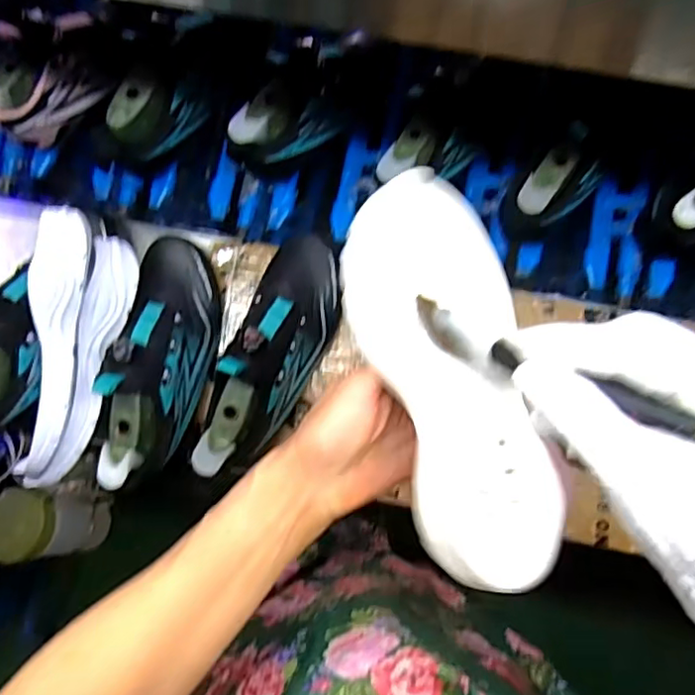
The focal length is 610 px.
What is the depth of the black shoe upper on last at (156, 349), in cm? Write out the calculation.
Opposite edges: (200, 249), (107, 491)
Actual size ≈ 23.9 cm
Size in the image = sqrt((200 - 107)^2 + (491 - 249)^2) = 259 px
Depth = focal length * actual size / size in the image = 610 * 23.9 / 259 = 56.3 cm
